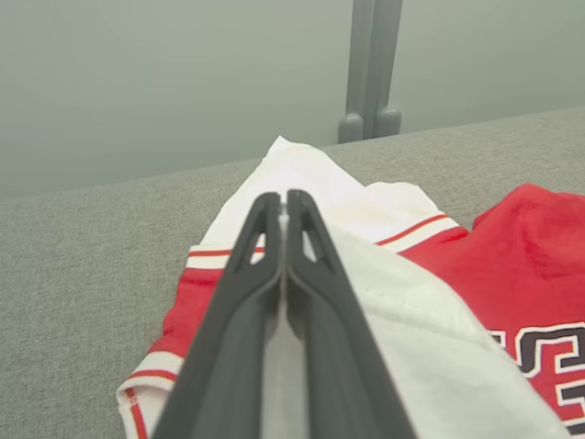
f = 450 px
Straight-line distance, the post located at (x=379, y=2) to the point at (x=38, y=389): 59 cm.
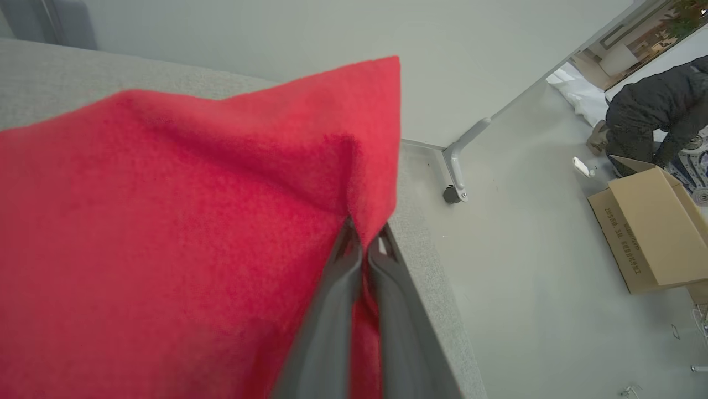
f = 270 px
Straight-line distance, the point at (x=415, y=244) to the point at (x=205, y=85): 28 cm.
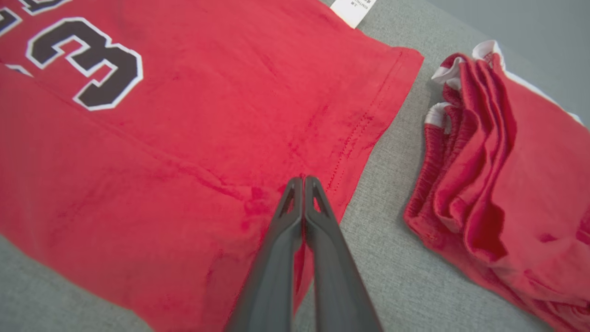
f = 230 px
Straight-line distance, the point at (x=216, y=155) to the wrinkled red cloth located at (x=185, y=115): 3 cm.
